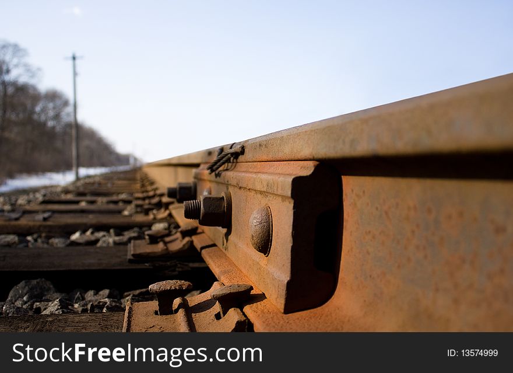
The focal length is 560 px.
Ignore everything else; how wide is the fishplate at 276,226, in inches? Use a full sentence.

The physical width of the fishplate at 276,226 comes out to 5.2 inches.

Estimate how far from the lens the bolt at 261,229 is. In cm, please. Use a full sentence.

The range from the camera to the bolt at 261,229 is 57.2 centimetres.

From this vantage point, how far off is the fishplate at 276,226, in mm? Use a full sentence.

From the viewpoint of this photo, the fishplate at 276,226 is 558 millimetres away.

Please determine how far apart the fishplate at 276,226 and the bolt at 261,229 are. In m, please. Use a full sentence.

The segment joining the fishplate at 276,226 and the bolt at 261,229 has a length of 0.020 metres.

